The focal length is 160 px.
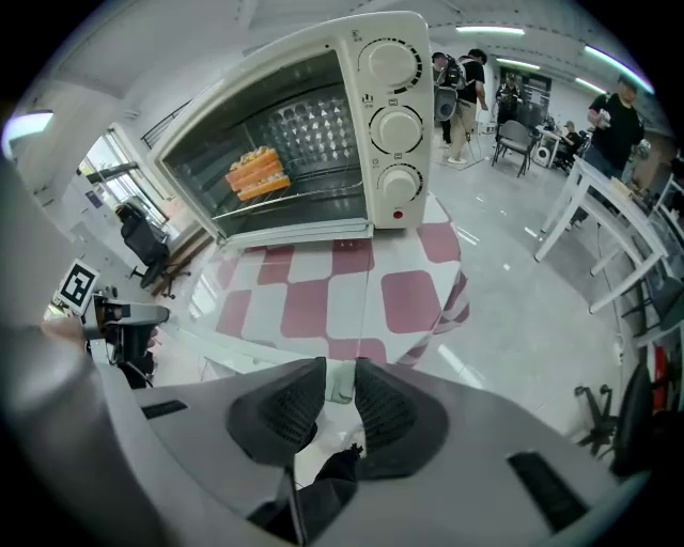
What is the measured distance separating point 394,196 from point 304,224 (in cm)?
16.4

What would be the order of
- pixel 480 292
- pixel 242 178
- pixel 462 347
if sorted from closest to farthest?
pixel 242 178 → pixel 462 347 → pixel 480 292

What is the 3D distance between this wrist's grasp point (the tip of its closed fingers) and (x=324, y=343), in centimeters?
8.6

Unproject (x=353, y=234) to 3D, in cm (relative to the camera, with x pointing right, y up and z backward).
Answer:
(1.7, 6.6, -23.8)

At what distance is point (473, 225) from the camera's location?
1.16 meters

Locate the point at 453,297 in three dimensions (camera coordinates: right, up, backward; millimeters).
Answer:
(198, -34, -252)

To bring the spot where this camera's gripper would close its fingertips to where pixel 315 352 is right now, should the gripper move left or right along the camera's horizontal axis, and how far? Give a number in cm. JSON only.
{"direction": "left", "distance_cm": 2.5}

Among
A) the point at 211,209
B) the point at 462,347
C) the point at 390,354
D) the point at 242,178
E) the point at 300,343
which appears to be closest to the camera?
the point at 390,354

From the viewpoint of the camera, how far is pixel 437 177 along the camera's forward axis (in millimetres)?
1699

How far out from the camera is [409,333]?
0.17m

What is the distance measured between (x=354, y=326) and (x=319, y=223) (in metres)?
0.18

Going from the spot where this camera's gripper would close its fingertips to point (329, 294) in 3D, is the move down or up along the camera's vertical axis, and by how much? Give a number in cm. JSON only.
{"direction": "up", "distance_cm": 3.1}

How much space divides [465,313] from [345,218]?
35.4cm

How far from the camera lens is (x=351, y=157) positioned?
0.35 m

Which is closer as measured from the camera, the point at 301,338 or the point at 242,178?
the point at 301,338

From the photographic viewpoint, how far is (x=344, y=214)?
25.7 centimetres

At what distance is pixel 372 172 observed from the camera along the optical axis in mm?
165

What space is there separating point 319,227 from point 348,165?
24.0 cm

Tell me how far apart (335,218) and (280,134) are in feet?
0.99

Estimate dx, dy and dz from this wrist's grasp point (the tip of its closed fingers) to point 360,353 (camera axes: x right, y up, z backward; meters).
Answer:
(0.028, -0.032, -0.066)

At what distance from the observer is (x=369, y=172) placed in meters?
0.17

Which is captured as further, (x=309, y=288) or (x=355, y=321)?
(x=309, y=288)

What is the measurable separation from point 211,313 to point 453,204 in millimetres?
1960

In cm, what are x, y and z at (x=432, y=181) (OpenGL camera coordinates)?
(112.6, 121.5, -167.6)

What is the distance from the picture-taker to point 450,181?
63.56 inches

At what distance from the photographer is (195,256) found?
1916mm
